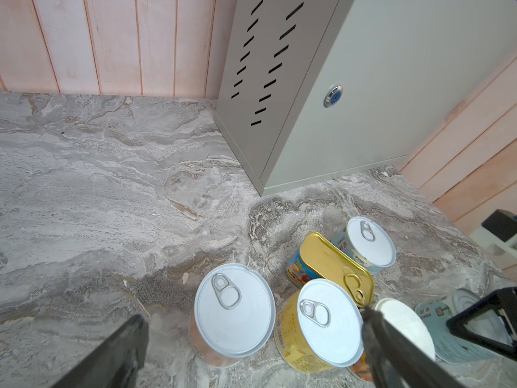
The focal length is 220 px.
The span of the peach can @ (234, 308) from edge to edge is 7 cm.
From where the picture was taken, the gold-topped rectangular tin @ (335, 265) is about 28 cm away.
The distance between the lens and the yellow can @ (319, 322) is 22 cm.
In camera coordinates, the peach can @ (234, 308) has a depth of 20 cm.
